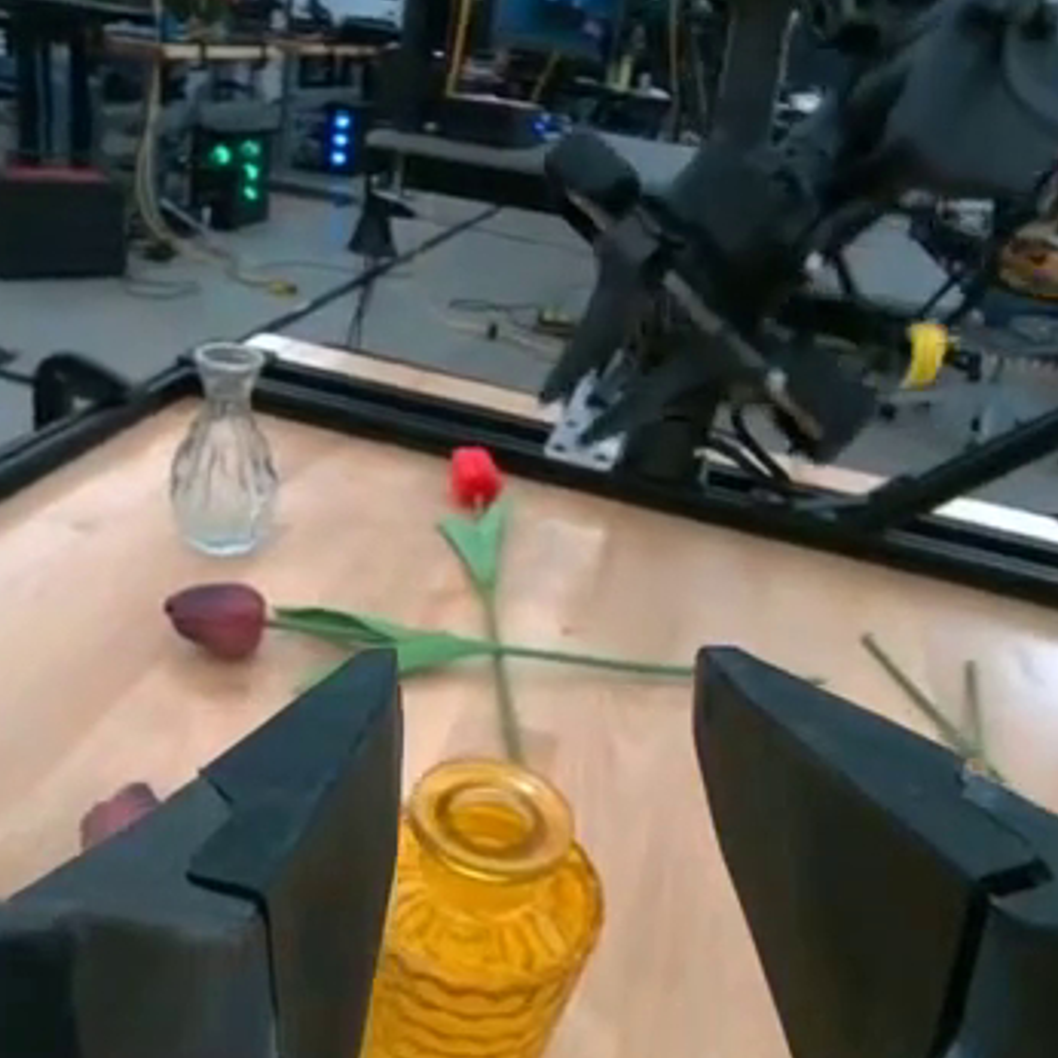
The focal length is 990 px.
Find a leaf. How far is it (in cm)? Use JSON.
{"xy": [478, 536], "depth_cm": 62.3}
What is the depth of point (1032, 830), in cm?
6.5
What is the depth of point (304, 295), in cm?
412.0
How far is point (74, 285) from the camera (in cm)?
380.6
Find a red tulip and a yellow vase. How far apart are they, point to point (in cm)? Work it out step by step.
Red tulip: pixel (218, 613), depth: about 46.6 cm
Yellow vase: pixel (496, 891), depth: about 25.9 cm
Gap across the image: about 13.4 cm
Depth gap = 46.6 - 25.9 = 20.7 cm
Distance = sqrt(gap across the image^2 + depth gap^2) = sqrt(13.4^2 + 20.7^2) = 24.7 cm
